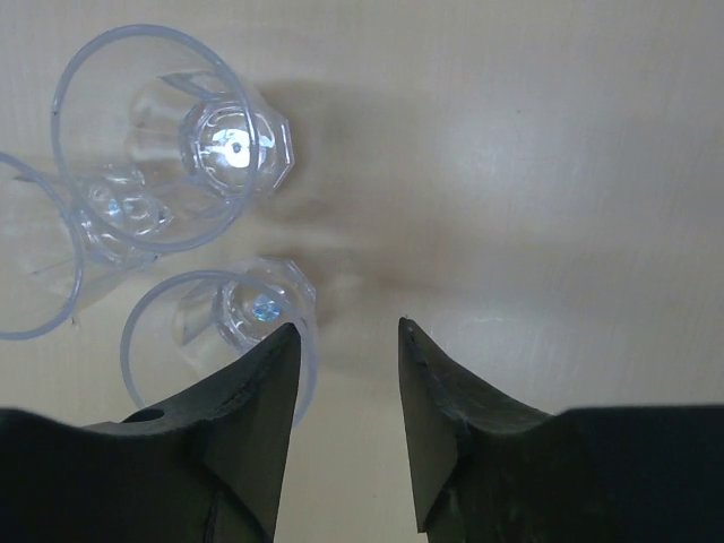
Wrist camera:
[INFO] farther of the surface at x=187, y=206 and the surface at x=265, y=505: the surface at x=187, y=206
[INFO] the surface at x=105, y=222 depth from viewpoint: 0.213 m
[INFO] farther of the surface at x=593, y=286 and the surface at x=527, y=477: the surface at x=593, y=286
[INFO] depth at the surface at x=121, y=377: 0.235 m
